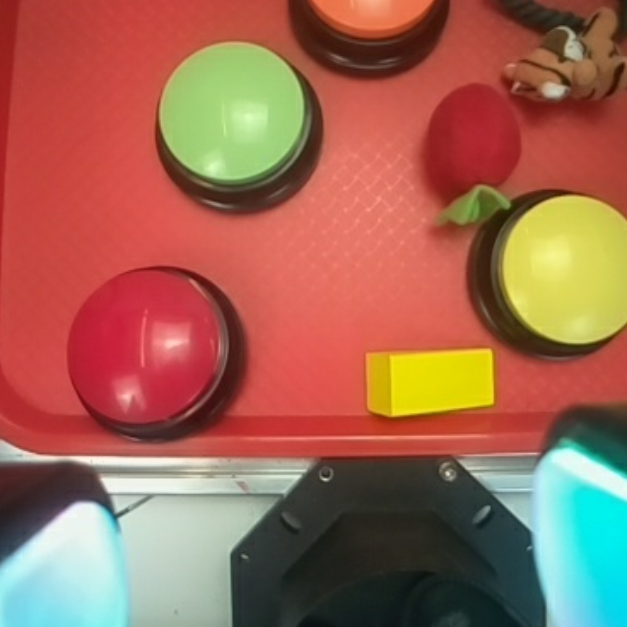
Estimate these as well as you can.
Would you mind estimating how wide the red button at pixel (146, 340) is?
[A] 7 cm [B] 4 cm
A
How far away from the viewer does the red button at pixel (146, 340) sit?
[A] 7 cm [B] 13 cm [C] 4 cm [D] 25 cm
D
